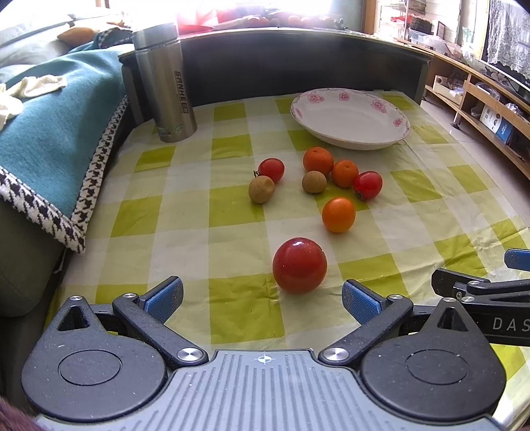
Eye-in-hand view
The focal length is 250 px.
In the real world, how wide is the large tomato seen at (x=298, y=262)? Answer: 1.6 in.
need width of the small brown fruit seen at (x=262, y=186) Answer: 1.0 in.
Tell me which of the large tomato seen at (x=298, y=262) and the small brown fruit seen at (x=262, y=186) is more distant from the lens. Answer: The small brown fruit.
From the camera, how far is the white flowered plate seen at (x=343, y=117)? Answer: 14.1 in.
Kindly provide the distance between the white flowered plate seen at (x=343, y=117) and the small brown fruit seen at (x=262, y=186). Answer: 8.5 in.
